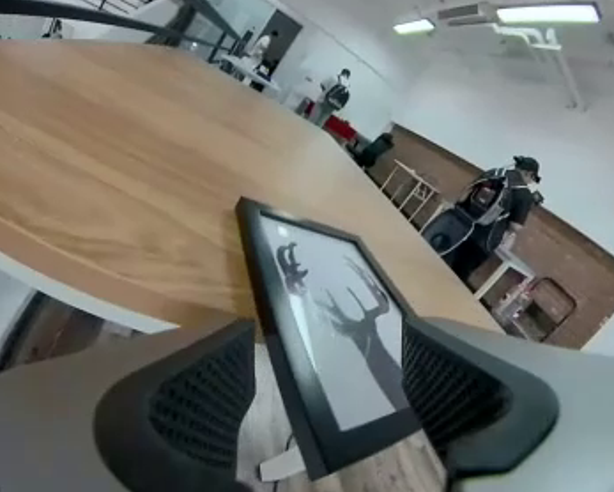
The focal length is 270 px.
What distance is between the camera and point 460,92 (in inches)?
161.37

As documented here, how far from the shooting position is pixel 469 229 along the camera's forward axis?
1985 millimetres

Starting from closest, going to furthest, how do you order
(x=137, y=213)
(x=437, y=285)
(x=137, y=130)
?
(x=137, y=213)
(x=137, y=130)
(x=437, y=285)

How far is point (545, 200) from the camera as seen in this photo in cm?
260.7

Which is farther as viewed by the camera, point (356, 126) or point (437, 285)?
point (356, 126)

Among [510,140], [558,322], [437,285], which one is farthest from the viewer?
[510,140]

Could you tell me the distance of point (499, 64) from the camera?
3.15 meters

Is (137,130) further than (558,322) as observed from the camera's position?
No

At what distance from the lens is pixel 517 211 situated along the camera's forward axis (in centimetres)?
182.2

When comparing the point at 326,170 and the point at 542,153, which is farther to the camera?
the point at 542,153

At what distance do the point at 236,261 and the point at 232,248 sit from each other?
0.042 feet

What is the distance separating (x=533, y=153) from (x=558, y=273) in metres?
1.69

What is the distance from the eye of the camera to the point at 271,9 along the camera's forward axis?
473.3 centimetres

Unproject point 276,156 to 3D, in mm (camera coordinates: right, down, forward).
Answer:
(-58, -164, 479)

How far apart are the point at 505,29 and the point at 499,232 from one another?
93.25 inches

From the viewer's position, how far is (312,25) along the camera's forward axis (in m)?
4.59

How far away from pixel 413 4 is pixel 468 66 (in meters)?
1.65

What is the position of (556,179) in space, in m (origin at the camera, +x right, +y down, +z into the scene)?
(3.118, -0.706, 2.504)

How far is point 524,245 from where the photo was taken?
9.180 feet

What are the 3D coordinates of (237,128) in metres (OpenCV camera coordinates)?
(-0.137, -0.222, 0.482)

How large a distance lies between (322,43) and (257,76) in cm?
402.0

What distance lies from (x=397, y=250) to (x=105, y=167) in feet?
1.34

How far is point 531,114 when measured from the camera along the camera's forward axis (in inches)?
112.13
